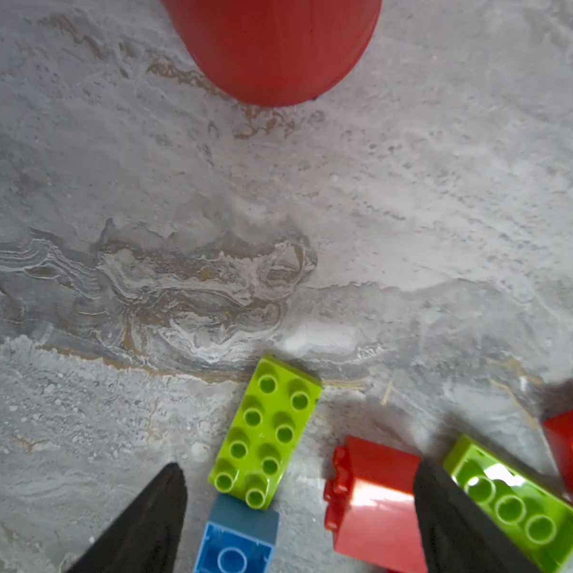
Suppose I flip the picture like a mirror. Where does the red lego at (376, 500) land relative to the lime lego at (267, 431): right or left? left
Listing the lime lego at (267, 431) and the red lego at (376, 500) by position from left to right, someone accidentally reversed the order. Which ended up last, the lime lego at (267, 431) or the red lego at (376, 500)? the lime lego
